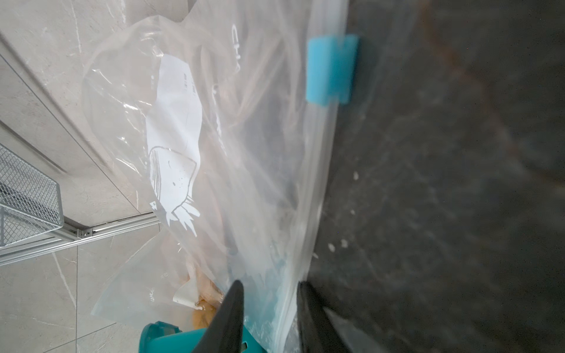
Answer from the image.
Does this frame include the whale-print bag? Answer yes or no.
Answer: Yes.
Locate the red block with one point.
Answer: Can't see any red block.
